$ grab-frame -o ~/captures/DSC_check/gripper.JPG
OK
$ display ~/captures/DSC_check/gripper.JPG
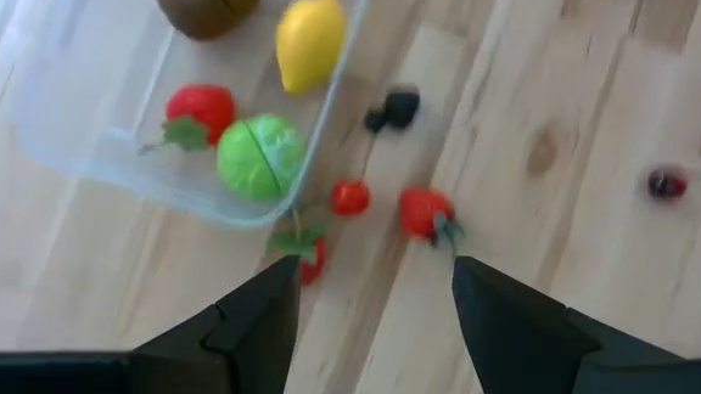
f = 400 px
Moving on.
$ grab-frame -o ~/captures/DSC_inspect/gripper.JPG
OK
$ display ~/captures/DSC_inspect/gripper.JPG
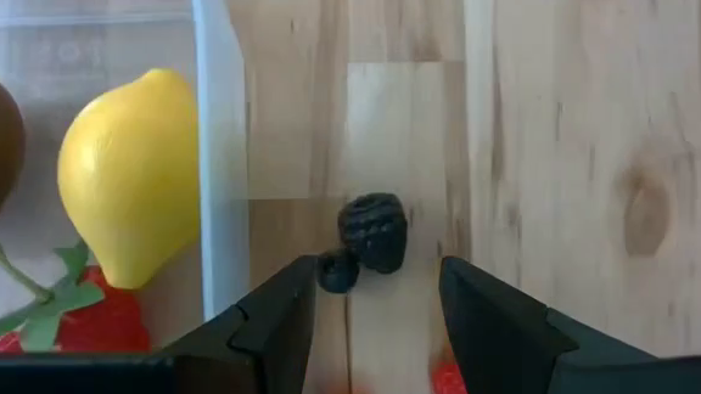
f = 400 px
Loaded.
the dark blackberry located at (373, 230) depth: 0.12 metres
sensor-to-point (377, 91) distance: 0.14 metres
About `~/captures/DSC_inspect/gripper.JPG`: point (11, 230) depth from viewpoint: 0.14 metres
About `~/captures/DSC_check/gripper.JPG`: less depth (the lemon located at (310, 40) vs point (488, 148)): the lemon located at (310, 40)
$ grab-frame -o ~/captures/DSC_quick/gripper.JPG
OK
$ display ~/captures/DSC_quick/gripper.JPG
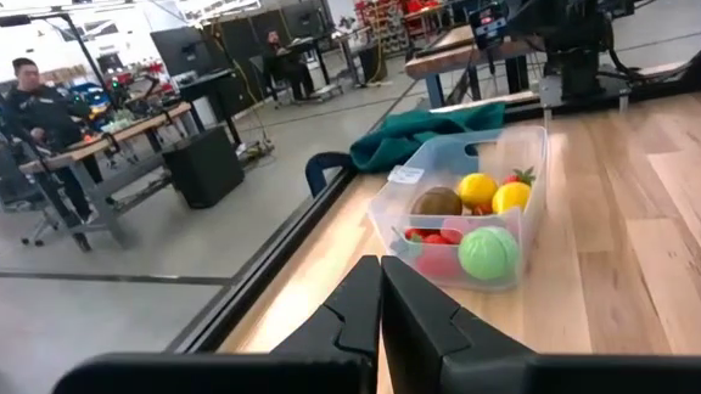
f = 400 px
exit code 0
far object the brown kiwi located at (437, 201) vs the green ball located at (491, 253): the brown kiwi
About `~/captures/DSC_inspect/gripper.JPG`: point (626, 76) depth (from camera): 0.15 metres
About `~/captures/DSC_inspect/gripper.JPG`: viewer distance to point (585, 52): 0.15 metres
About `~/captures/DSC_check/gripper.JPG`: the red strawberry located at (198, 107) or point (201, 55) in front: the red strawberry located at (198, 107)
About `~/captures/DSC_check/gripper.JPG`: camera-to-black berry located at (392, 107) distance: 0.25 metres
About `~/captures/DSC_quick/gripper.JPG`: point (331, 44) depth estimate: 5.58 metres
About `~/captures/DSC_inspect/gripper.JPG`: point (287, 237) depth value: 0.14 metres
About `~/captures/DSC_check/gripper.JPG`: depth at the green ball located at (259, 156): 0.22 metres
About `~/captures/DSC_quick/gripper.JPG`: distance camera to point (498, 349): 0.06 metres
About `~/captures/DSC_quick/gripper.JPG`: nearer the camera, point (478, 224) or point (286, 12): point (478, 224)
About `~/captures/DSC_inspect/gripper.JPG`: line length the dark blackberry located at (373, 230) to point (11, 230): 0.13 metres
